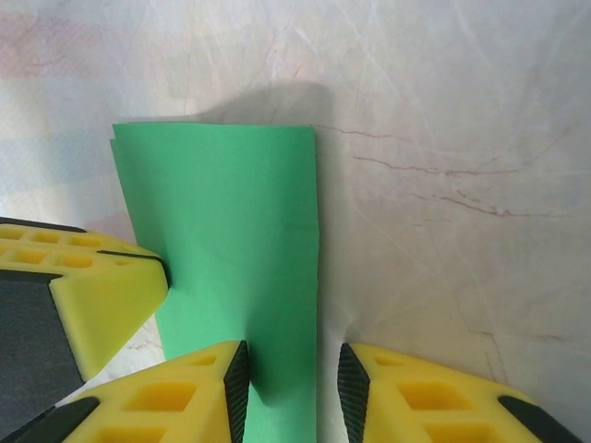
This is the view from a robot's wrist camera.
Query: What's the camera's distance to the spot at pixel [76, 245]?
Result: Depth: 13.4 cm.
Query: how far away is the spot at pixel [155, 173] from the camera in this shot
Result: 12.0 cm from the camera.
Query: The spot at pixel [416, 374] — depth?
Result: 7.1 cm from the camera.
Query: Let me know how far beyond the spot at pixel [433, 193] the spot at pixel [254, 199] sits along the viewing direction.
Result: Just about 2.5 cm.
Query: Estimate the real-world distance between the spot at pixel [433, 193] and the spot at pixel [254, 199].
Result: Approximately 4.3 cm.
Query: What's the camera depth reading for the spot at pixel [305, 421]?
Result: Roughly 10.4 cm from the viewpoint.
Query: Depth reading at the spot at pixel [199, 328]?
Result: Estimated at 13.0 cm.
Query: What's the straight distance from the spot at pixel [155, 173] over to the spot at pixel [416, 374]?
Result: The distance is about 9.7 cm.
